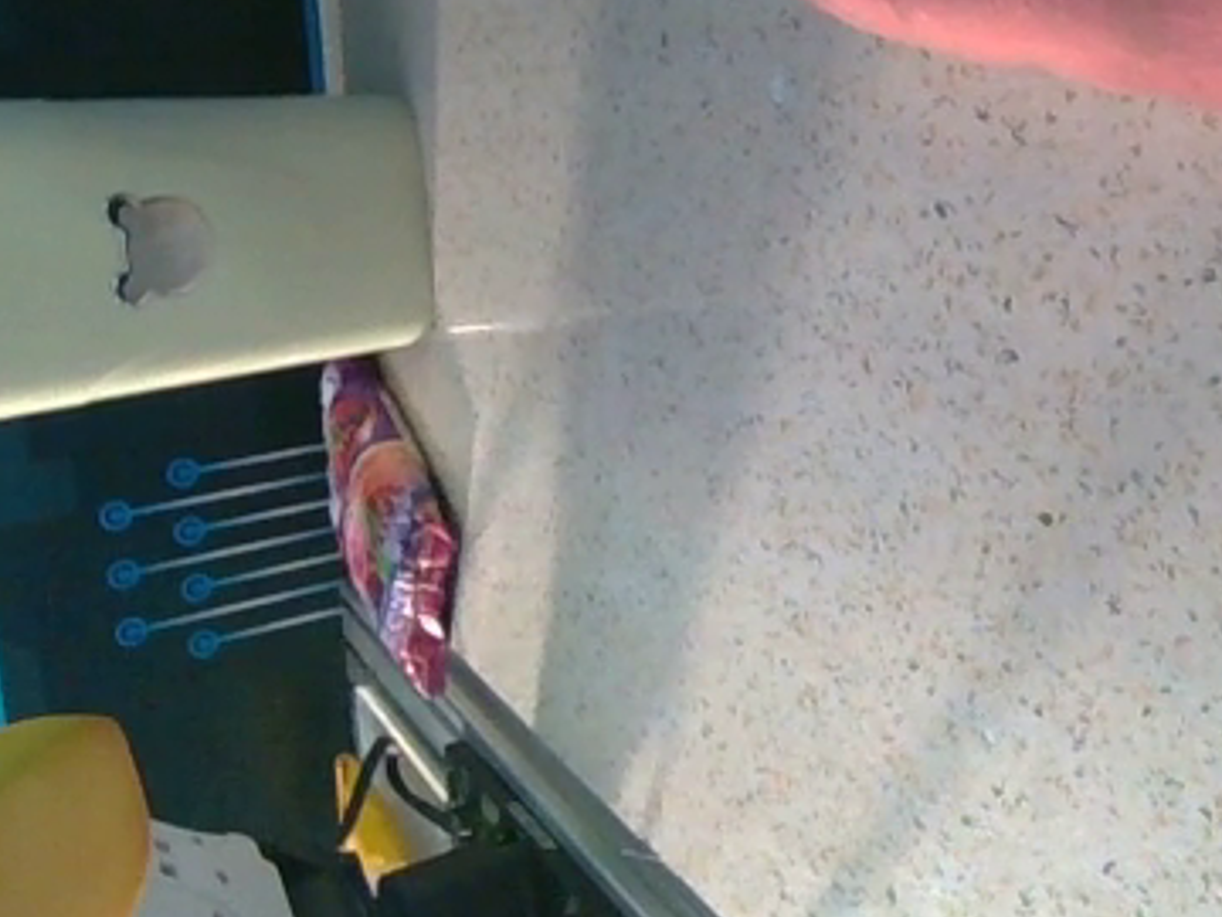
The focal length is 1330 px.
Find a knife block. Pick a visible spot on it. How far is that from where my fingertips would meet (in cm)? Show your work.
Where the fingertips would meet: at (795, 785), depth ≈ 9.3 cm
Knife block: at (178, 253), depth ≈ 55.6 cm
Forward = object depth − fingertip depth = 55.6 − 9.3 = 46.3 cm
Right of the fingertips ≈ -25.2 cm
Down from the fingertips ≈ -5.1 cm
Total distance = √(forward² + right² + down²) = √(46.3² + (-25.2)² + (-5.1)²) = 53.0 cm
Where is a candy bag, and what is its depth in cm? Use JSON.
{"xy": [392, 524], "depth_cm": 63.1}
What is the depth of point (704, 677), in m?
0.44
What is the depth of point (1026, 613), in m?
0.30
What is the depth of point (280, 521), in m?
0.82
